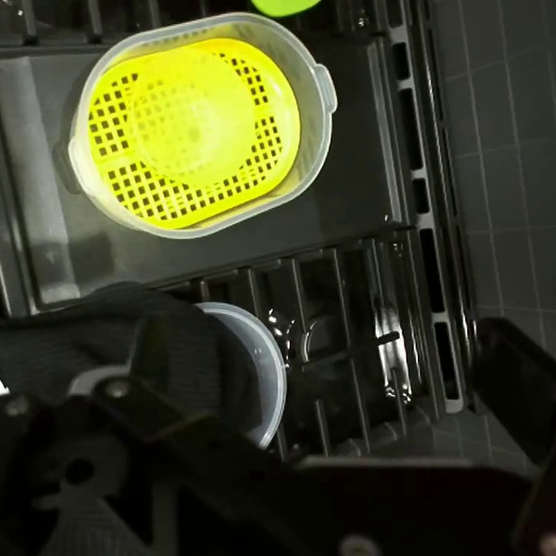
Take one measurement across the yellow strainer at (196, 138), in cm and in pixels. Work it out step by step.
Actual size ~ 15.6 cm
Opposite edges: (168, 50), (221, 212)
Size in pixels = sqrt((221 - 168)**2 + (212 - 50)**2) = 170 px
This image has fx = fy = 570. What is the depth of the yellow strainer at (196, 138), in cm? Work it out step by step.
Distance from the camera = focal length * actual size / size in pixels = 570 * 15.6 / 170 = 52.3 cm
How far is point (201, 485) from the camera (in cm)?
8.5
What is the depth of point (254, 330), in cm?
52.1
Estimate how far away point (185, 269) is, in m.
0.566
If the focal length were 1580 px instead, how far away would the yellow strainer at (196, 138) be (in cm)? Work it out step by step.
Distance from the camera = focal length * actual size / size in pixels = 1580 * 15.6 / 170 = 145.0 cm
